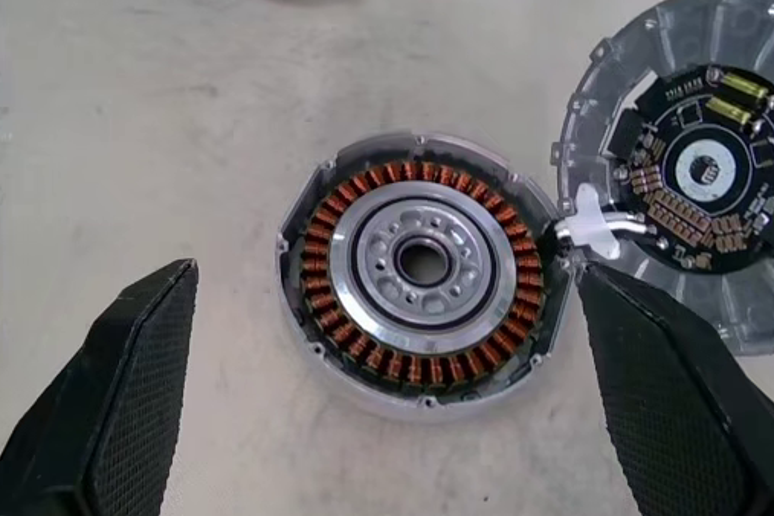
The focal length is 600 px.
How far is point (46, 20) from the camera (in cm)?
27.1
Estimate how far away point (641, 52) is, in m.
0.161
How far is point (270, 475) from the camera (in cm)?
17.7
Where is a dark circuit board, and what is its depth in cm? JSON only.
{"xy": [712, 145], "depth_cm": 14.7}
